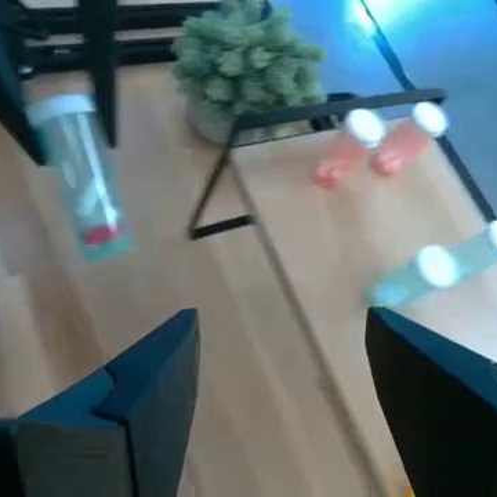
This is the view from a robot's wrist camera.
Q1. Which direction and how far sideways to align the fingertips with the potted plant at (246, 64)? Use inches.
A1. 0.5 in left

Q2. Gripper-to-pink bottle at (421, 129) alignment offset, please. Use inches.
A2. 4.5 in right, 0.9 in up

Q3. wrist camera: gripper needs up or down to point at the potted plant at (246, 64)?
A3. Up

Q4. How far must you still advance to be level with the pink bottle at (421, 129)? Use inches.
A4. ~9.2 in

Q5. How far is the potted plant at (246, 64) beyond where the jaws currently end, along the gripper axis? Use inches.
A5. ~13.7 in

